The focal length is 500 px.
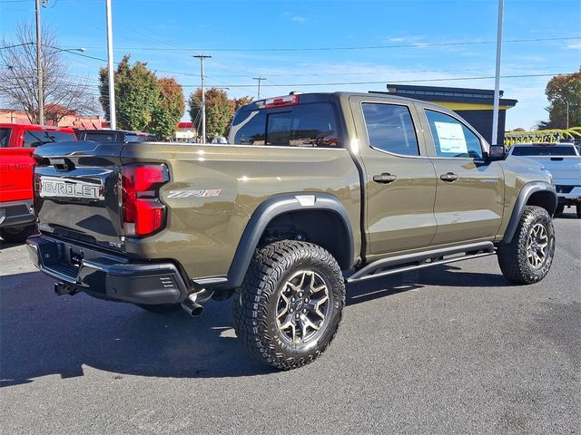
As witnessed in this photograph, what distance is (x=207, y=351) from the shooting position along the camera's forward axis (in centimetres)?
390

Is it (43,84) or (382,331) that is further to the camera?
(43,84)

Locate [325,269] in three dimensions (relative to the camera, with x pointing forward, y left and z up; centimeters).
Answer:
(365, -26, -38)

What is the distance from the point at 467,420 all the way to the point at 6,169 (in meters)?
6.84

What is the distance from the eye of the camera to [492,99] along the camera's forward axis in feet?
111

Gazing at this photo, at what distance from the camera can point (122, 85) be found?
37156 millimetres

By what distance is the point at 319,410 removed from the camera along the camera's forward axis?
118 inches

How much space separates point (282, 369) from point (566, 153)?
11.8m

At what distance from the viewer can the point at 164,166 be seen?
2922 millimetres

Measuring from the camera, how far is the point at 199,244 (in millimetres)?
3061

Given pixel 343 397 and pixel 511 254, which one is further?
pixel 511 254

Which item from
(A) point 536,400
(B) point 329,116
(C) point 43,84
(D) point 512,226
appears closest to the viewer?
(A) point 536,400

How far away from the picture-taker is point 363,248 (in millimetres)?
4047

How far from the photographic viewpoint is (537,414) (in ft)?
9.64

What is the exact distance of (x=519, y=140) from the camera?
35.1 metres

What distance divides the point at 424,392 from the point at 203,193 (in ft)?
6.22

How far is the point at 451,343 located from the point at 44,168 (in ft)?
11.4

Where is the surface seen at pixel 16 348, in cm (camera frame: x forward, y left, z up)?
(396, 218, -105)

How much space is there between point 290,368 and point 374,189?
1532mm

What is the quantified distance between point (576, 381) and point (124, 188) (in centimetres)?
321

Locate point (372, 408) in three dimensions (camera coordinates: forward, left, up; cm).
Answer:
(301, -50, -116)

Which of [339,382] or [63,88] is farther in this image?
[63,88]

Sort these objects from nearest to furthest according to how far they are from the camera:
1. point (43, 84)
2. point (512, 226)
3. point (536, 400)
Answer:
point (536, 400) < point (512, 226) < point (43, 84)
